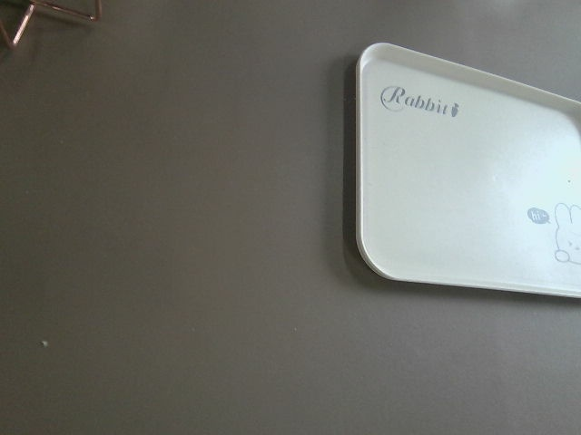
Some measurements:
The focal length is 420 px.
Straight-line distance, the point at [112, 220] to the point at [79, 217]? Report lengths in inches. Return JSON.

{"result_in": 0.8}

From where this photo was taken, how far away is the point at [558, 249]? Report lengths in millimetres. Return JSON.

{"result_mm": 409}

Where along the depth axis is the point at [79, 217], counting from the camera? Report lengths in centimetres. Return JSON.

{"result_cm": 27.2}

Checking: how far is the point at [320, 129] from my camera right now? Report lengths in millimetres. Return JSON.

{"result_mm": 354}

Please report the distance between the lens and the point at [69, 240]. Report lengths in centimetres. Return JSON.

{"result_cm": 26.6}

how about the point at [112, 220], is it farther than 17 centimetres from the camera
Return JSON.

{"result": true}

